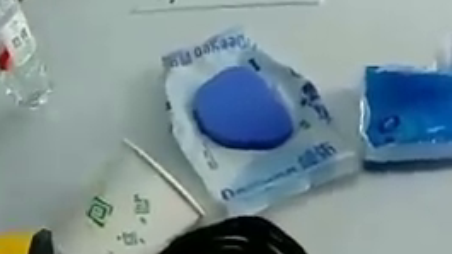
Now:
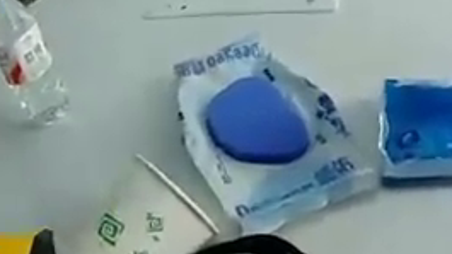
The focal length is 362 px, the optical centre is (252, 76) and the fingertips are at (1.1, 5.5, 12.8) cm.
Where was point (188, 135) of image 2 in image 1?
[175, 124]
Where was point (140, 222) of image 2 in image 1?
[128, 204]
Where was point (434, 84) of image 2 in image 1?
[414, 70]
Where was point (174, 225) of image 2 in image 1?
[162, 208]
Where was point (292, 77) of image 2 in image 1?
[277, 67]
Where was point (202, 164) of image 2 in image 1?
[188, 151]
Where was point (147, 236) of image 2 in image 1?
[135, 217]
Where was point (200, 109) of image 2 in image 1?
[187, 99]
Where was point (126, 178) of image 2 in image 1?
[114, 162]
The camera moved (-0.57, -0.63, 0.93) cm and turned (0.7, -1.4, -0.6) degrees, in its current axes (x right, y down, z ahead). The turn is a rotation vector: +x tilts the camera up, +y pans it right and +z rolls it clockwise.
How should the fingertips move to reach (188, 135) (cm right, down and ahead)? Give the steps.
Match in image 1: (175, 124)
Lens distortion: small
With the camera's turn undone = (175, 124) rotated by (-0.7, 1.4, 0.6) degrees = (184, 128)
Parallax in y = 128 - 135 = -7 px, too small to triangulate
Depth ≈ 30.7 cm
Right of the camera = (x - centre x) · depth / focal length = (188 - 252) · 30.7 / 362 = -5.4 cm
Down from the camera = (y - centre y) · depth / focal length = (135 - 76) · 30.7 / 362 = 5.0 cm
From the fingertips = (right, down, depth) - fingertips = (-5.4, 5.0, 30.7) - (1.1, 5.5, 12.8) = (-6.5, -0.5, 17.9) cm
Between the fingers? no
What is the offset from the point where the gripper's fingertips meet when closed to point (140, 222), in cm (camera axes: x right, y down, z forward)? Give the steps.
Match in image 1: (128, 204)
Lens distortion: too large to triangulate
Depth ≈ 19.2 cm
Right of the camera ≈ -6.5 cm
Down from the camera ≈ 8.6 cm
From the fingertips = (right, down, depth) - fingertips = (-6.5, 8.6, 19.2) - (1.1, 5.5, 12.8) = (-7.6, 3.1, 6.4) cm
Between the fingers? no
